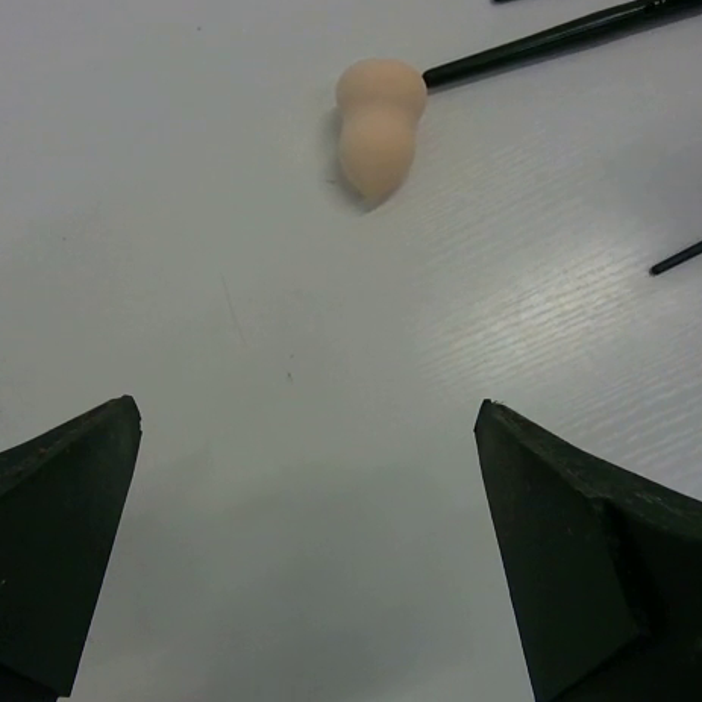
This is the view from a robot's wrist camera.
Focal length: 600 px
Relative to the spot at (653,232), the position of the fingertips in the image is lower.
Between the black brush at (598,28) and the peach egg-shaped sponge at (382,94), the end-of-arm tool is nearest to the peach egg-shaped sponge.
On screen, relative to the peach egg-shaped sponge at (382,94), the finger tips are lower.
